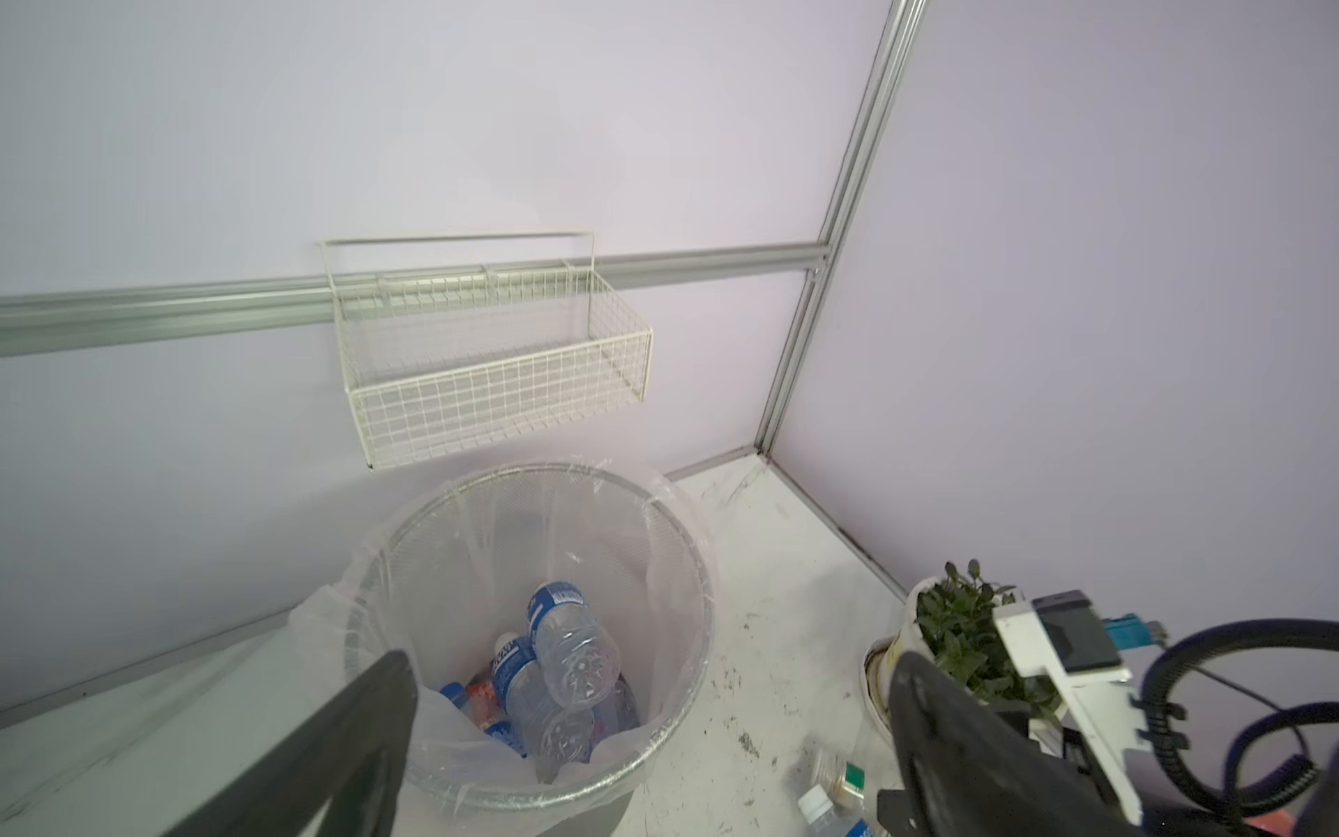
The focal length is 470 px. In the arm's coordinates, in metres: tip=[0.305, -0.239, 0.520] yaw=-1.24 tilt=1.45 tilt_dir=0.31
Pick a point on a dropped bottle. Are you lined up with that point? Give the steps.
Dropped bottle: at (573, 655)
Spot straight below the gripper: below the image
Error right in the image ≈ -0.022 m
Error up in the image ≈ 0.195 m
Image right, in the arm's axes = (cos(yaw), sin(yaw)) = (cos(-1.24), sin(-1.24)) = (0.325, -0.946)
Image up, in the arm's axes = (-sin(yaw), cos(yaw)) = (0.946, 0.325)
Move = error right · image right + error up · image up = -0.022 · (0.325, -0.946) + 0.195 · (0.946, 0.325) = (0.177, 0.084) m
Goal = tip + move = (0.305, -0.239) + (0.177, 0.084) = (0.482, -0.155) m
Length of the move = √(0.177² + 0.084²) = 0.196 m
Lined up (within 0.02 m)? 0.196 ≥ 0.02, so no
